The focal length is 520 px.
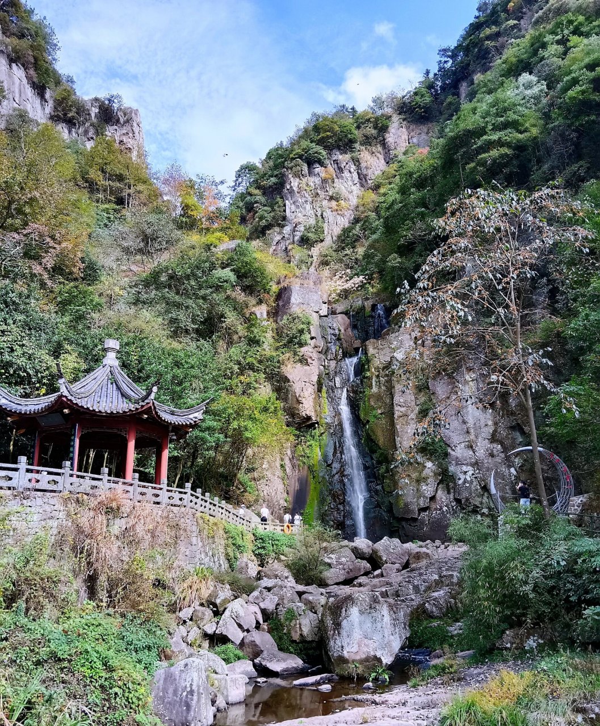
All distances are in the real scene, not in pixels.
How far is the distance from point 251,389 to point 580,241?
1556 centimetres

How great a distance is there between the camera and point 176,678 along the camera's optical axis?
8.25 meters

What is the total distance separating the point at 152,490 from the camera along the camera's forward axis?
44.7 feet

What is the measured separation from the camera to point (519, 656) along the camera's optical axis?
28.9 ft

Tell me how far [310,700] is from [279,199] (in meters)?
37.4

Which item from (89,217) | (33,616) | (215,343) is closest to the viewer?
(33,616)

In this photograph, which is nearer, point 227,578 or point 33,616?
point 33,616

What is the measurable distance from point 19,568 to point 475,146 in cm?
2357

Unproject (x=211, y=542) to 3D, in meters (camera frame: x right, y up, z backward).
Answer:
(-2.50, -5.06, -14.72)

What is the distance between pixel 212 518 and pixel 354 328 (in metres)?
16.6

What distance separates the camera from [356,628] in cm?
1095

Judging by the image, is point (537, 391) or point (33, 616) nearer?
point (33, 616)

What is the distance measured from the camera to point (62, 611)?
28.7 feet

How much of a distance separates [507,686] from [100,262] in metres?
26.5

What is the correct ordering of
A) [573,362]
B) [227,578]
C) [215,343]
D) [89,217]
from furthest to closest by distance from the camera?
[89,217] → [215,343] → [573,362] → [227,578]

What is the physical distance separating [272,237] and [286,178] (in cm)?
566

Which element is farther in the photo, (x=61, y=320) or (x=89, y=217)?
(x=89, y=217)

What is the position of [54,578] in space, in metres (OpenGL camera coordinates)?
(-4.23, -3.72, -9.01)

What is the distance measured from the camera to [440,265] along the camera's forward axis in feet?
35.7

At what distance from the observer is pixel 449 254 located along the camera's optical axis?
11742mm

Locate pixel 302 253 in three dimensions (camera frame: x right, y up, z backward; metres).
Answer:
(0.16, 7.85, -37.50)

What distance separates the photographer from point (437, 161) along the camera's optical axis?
26062mm

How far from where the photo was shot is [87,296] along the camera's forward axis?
22.8 metres
